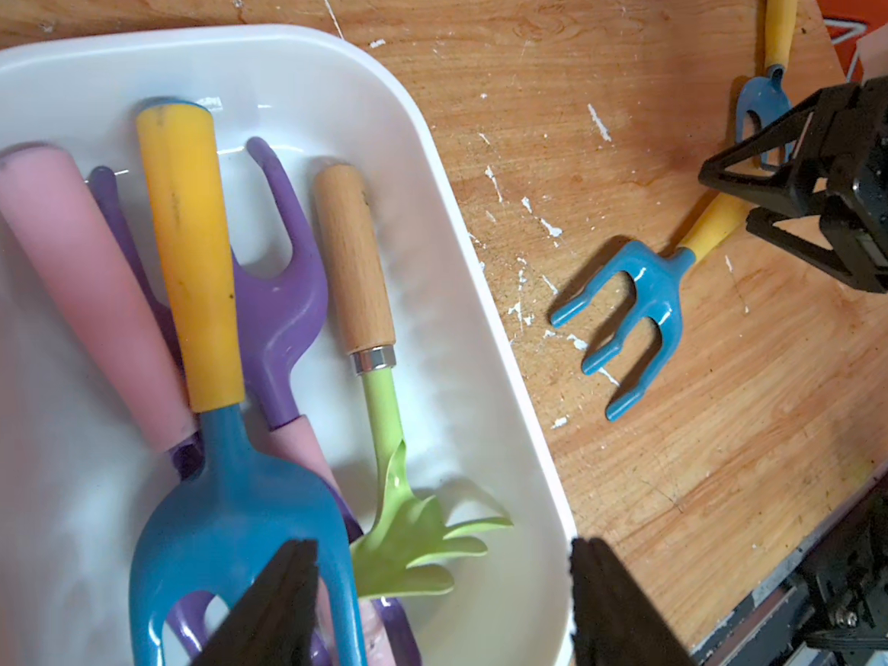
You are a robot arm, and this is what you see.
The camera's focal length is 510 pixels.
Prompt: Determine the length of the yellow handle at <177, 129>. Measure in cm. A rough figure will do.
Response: 10

